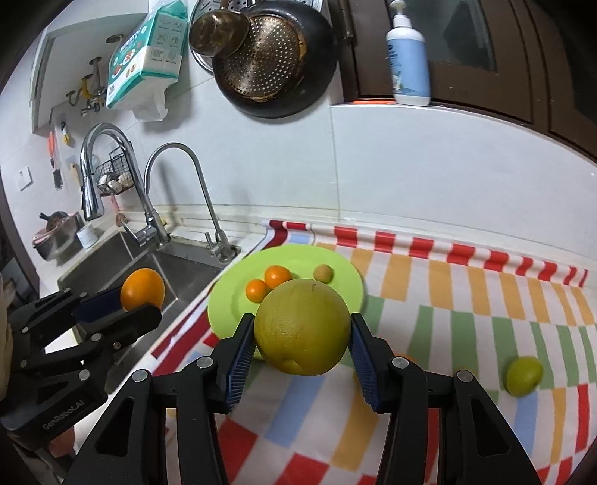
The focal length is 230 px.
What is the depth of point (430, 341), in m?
0.23
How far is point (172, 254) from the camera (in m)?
0.52
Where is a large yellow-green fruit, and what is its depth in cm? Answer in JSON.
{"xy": [303, 320], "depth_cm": 9.6}
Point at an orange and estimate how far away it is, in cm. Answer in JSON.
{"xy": [144, 287], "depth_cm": 12.3}
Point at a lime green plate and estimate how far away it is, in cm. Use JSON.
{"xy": [228, 303], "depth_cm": 31.6}
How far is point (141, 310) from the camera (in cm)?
11.3
